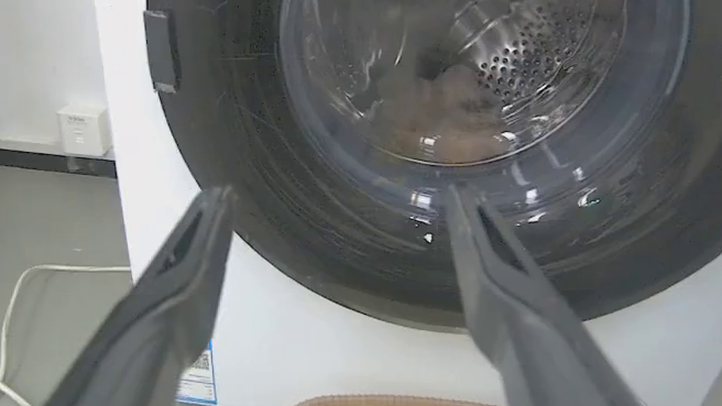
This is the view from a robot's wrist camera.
Q1. How much distance lies between the point at (240,80) and the door at pixel (494,26), point to point in cm? Format: JSON
A1. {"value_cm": 21.4}

Q2. How much distance lies between the point at (135,4) and the point at (510,112), point to point in cm? Format: JSON
A2. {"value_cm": 32.7}

Q3. How much distance lies between the point at (251,91) and the point at (321,194), point to point in cm? Format: JSON
A3. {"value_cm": 10.7}

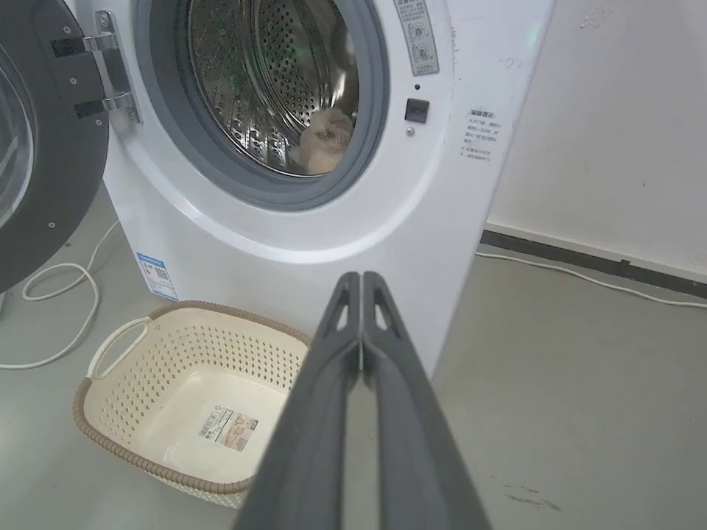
Q4. How much distance lies between the point at (670,372) and the white washing machine at pixel (354,243), point to point in cm? Format: JSON
A4. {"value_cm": 70.8}

Q5. How much distance lies between the point at (102,200) and the point at (270,284), point to point in cm? Format: JSON
A5. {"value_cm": 86.0}

Q6. How much distance lies between the point at (342,67) and the point at (612,185), point to point in cm? Format: JSON
A6. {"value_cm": 65.1}

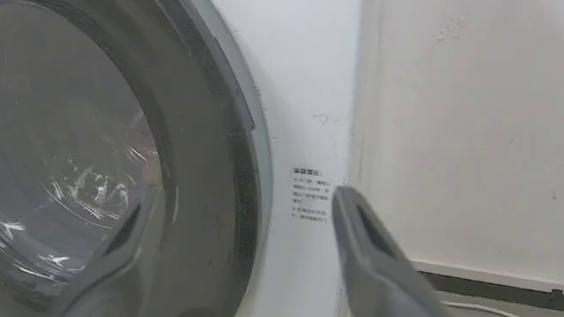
Q7. How much distance lies between the wall at pixel (550,84) and the point at (429,93), point to point in cm? Format: JSON
A7. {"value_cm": 19.2}

Q8. How much distance lies between the point at (426,239) and the point at (283,74), point to point in cm? Format: JSON
A8. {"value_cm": 70.8}

Q9. How much distance lies between the point at (249,311) and the point at (465,184), point to point in cm? Format: JSON
A9. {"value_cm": 60.1}

